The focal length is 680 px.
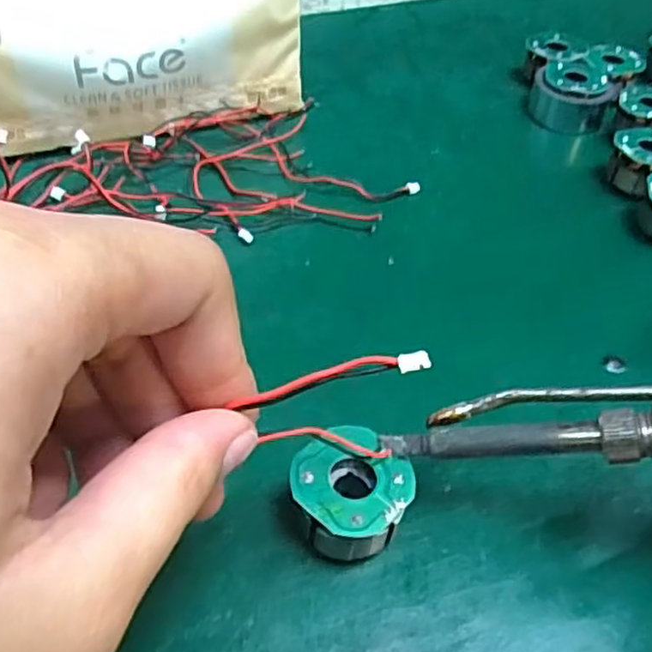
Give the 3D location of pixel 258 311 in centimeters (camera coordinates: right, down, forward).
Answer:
(-2.4, -0.5, 24.5)

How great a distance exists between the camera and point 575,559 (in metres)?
0.19

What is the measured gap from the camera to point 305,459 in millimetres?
180

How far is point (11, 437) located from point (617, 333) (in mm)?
224

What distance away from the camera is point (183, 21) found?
28.0 cm

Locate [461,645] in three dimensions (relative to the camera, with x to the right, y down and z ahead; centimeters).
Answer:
(3.4, 8.0, 17.0)

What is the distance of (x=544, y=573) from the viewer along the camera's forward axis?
0.18 m

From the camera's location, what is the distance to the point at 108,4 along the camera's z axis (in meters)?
0.27

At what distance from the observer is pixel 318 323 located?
0.24 meters

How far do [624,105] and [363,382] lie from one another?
206 mm

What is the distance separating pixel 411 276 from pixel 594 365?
0.243ft

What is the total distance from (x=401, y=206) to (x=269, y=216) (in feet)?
0.19

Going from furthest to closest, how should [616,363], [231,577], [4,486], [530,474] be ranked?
[616,363] → [530,474] → [231,577] → [4,486]

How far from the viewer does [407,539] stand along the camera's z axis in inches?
7.43

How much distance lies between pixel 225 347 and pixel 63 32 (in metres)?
0.21

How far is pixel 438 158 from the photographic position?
1.046 feet

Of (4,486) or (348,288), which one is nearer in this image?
(4,486)

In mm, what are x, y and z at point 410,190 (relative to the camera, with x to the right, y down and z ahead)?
(37, -60, 297)

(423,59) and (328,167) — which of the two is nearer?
(328,167)

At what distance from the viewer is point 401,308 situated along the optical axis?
250 millimetres

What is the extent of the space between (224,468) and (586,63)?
319 mm

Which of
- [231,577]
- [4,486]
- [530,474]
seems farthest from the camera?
[530,474]
